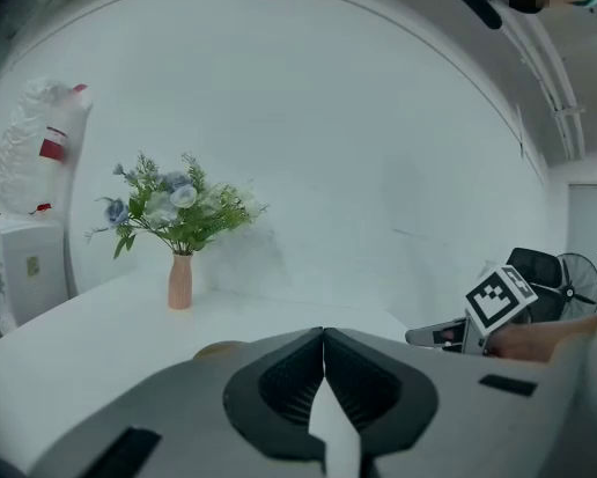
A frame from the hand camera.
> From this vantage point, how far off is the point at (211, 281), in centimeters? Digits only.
51.1
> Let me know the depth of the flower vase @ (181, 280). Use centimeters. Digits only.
36.6
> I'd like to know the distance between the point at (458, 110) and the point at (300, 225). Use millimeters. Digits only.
1010
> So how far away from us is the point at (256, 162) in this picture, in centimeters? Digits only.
48.8
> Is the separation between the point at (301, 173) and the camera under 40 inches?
yes
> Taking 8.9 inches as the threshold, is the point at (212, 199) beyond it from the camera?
yes
